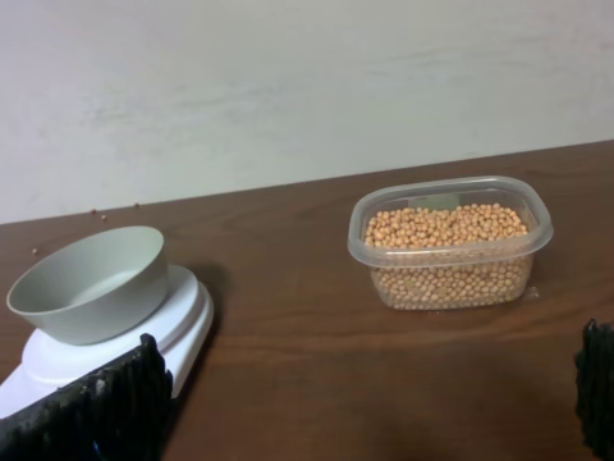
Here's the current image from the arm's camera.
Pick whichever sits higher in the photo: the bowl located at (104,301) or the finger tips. the bowl located at (104,301)
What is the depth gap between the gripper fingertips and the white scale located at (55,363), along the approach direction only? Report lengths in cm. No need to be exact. 17 centimeters
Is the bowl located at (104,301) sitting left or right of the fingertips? left
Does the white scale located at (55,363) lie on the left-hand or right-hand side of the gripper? left
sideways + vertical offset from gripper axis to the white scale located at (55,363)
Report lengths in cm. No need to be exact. 24 centimeters to the left; 16 centimeters down
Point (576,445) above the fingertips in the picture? no
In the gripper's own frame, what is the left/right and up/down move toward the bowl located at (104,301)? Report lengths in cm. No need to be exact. 19 centimeters to the left; 10 centimeters down
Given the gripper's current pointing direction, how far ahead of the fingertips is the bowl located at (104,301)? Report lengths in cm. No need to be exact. 18 centimeters
